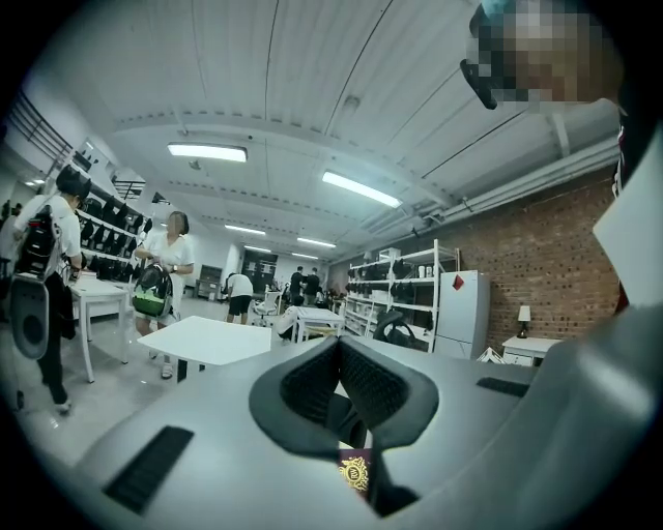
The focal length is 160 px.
Length of the straight line joining the point at [362, 252] and the point at [301, 163] (metres)?
Answer:
3.28
I want to know how far the point at [301, 217] is from the point at [376, 273]. In metres, please.
Answer:
2.26
Of the point at [420, 257] and the point at [301, 163], which one is farther from the camera?
Answer:
point at [420, 257]
